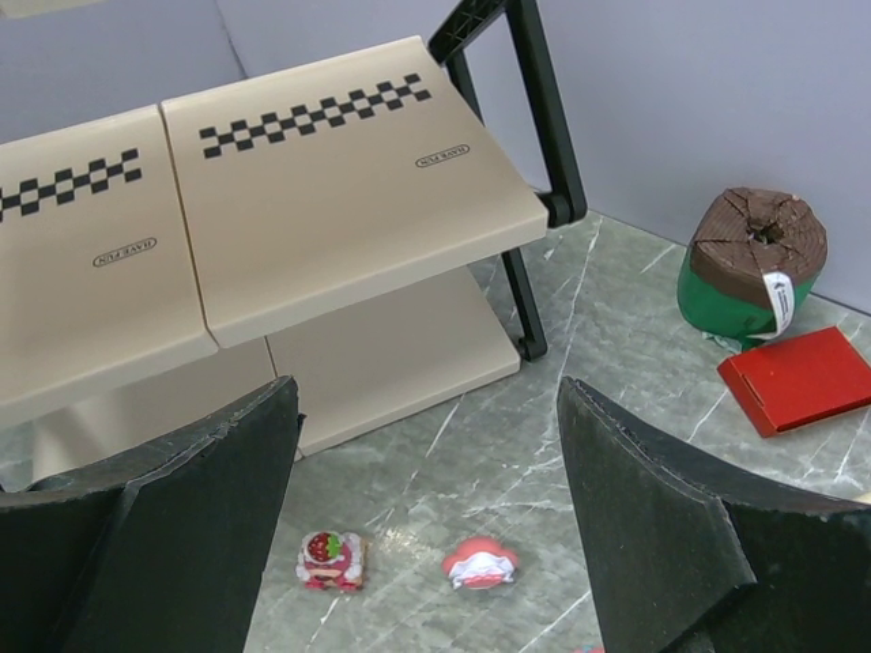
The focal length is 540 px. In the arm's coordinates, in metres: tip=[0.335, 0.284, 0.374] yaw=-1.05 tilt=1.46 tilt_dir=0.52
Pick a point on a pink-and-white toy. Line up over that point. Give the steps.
Pink-and-white toy: at (482, 563)
Where the gripper would land: (457, 573)
Gap right in the image ≈ 0.020 m
Gap up in the image ≈ 0.006 m
Image right, in the arm's axes = (cos(yaw), sin(yaw)) = (cos(-1.05), sin(-1.05)) = (0.498, -0.867)
Image up, in the arm's axes = (-sin(yaw), cos(yaw)) = (0.867, 0.498)
Move = gap right × image right + gap up × image up = 0.020 × (0.498, -0.867) + 0.006 × (0.867, 0.498) = (0.015, -0.014) m
Goal = tip + move = (0.335, 0.284) + (0.015, -0.014) = (0.350, 0.270) m
Distance to move = √(0.015² + (-0.014)²) = 0.021 m
Lined up already (within 0.02 m)? 0.021 ≥ 0.02, so no
